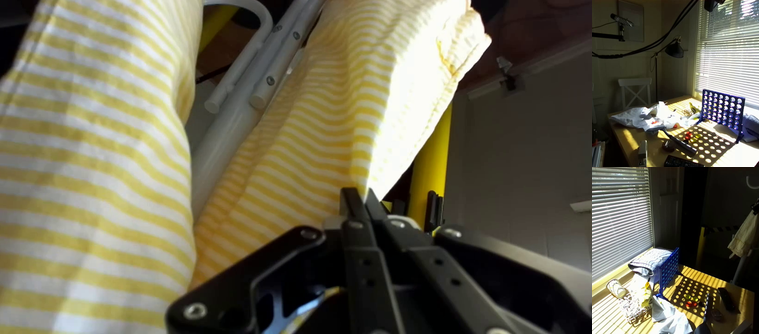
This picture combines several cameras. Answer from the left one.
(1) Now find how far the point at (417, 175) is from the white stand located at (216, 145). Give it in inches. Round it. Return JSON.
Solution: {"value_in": 20}
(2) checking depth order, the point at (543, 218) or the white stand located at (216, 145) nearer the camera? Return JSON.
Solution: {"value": "white stand located at (216, 145)"}
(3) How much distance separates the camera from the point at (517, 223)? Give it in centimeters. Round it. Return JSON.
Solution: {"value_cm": 99}
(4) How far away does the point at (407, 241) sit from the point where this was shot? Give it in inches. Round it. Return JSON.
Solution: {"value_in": 5}
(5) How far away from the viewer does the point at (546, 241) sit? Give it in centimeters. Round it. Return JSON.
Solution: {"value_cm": 91}
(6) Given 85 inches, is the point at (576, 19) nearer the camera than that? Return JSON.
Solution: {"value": true}
